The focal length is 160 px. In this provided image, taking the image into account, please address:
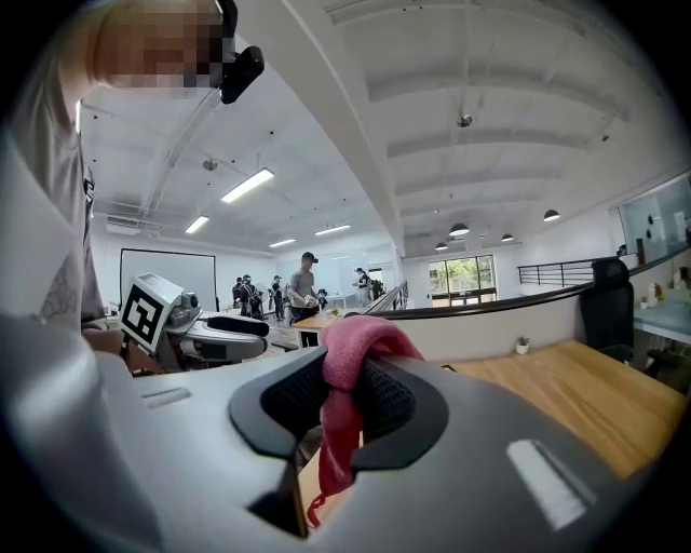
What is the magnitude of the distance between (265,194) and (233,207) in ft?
3.846

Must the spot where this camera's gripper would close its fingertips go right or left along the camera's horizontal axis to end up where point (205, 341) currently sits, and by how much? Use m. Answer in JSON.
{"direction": "left", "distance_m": 0.150}

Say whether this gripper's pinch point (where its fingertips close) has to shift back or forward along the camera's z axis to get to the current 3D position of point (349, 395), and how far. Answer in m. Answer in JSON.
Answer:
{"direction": "back", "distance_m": 0.018}

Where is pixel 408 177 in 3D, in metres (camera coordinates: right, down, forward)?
(1.611, -2.345, 3.634)

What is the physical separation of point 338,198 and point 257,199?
2305 millimetres

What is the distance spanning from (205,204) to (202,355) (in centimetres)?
534.4

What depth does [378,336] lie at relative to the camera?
0.319 feet

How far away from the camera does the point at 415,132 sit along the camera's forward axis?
7.451 feet

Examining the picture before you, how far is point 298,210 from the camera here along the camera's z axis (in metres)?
4.984

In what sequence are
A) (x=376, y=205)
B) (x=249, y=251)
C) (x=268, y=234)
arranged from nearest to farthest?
(x=376, y=205), (x=249, y=251), (x=268, y=234)

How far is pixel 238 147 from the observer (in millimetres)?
2137

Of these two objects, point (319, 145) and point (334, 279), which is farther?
point (334, 279)

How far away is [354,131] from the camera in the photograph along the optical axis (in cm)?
87.6

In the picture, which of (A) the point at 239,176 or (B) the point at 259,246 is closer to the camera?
(A) the point at 239,176

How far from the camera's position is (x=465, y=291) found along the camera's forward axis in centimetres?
562.7

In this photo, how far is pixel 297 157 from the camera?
275.0cm

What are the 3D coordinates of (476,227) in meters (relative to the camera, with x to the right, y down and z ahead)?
(5.243, -1.724, 5.337)

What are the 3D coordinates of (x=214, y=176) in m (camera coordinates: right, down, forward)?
(-2.801, -2.026, 2.662)

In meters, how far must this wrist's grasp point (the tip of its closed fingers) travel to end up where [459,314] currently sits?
0.874

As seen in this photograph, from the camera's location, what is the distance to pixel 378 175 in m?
1.398

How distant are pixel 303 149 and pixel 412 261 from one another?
19.060 ft

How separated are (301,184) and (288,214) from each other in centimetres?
170.0

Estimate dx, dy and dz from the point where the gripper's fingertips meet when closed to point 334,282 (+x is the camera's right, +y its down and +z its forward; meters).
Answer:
(-0.363, 0.358, 5.603)

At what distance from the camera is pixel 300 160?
2.852 meters

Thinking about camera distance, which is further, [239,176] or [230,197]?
[239,176]

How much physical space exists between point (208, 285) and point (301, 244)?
4.254 m

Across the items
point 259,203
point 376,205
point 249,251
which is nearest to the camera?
point 376,205
